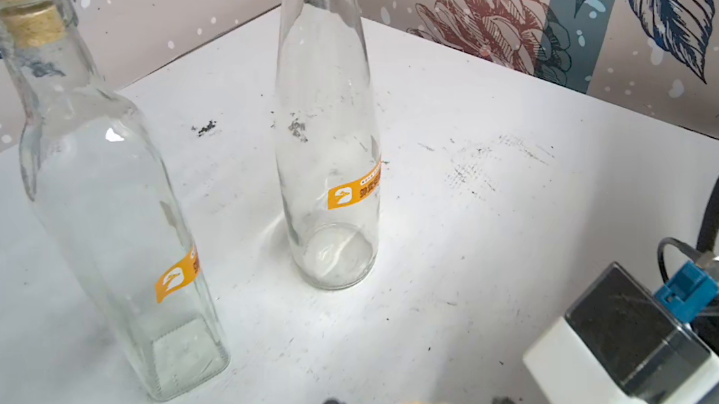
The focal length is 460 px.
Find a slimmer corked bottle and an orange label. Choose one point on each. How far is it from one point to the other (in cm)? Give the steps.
Slimmer corked bottle: at (95, 177), depth ≈ 20.2 cm
Orange label: at (353, 191), depth ≈ 31.7 cm
Gap across the image ≈ 9.9 cm
Depth gap = 31.7 − 20.2 = 11.5 cm
Straight-line distance = √(gap across the image² + depth gap²) = √(9.9² + 11.5²) = 15.2 cm
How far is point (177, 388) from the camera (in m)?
0.309
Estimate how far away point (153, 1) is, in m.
0.608
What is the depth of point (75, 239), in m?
0.211
